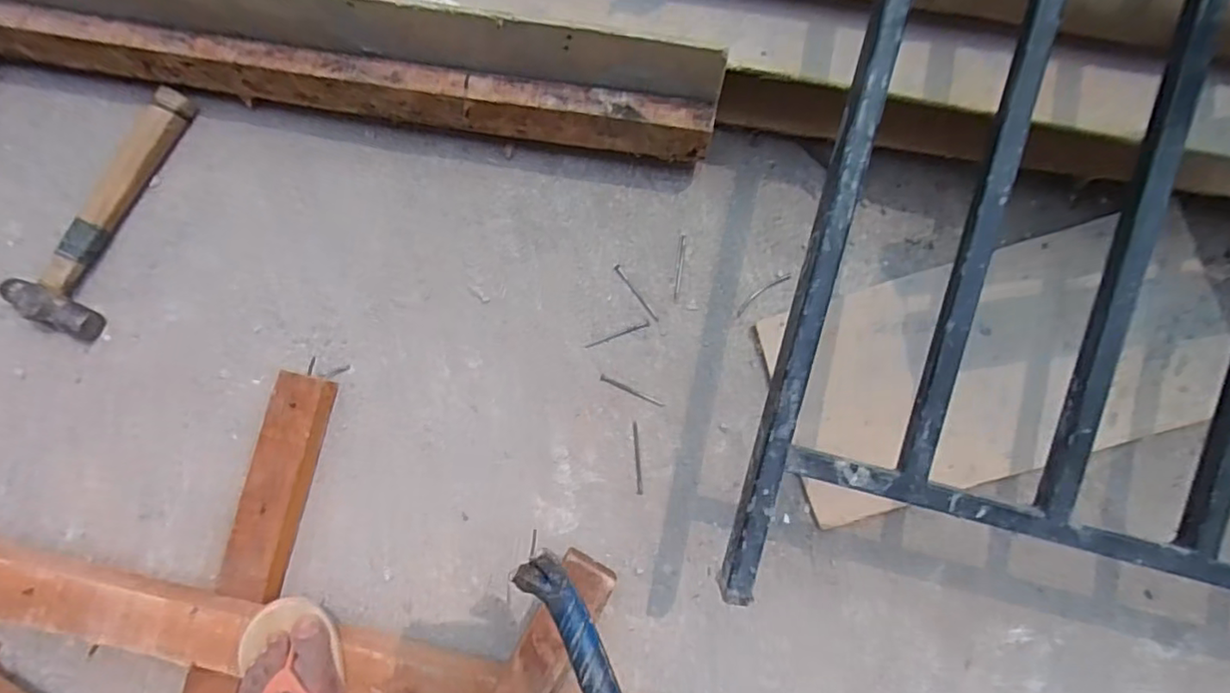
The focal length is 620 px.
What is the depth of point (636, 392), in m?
0.69
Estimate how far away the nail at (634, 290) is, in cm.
70.5
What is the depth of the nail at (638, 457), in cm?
68.8
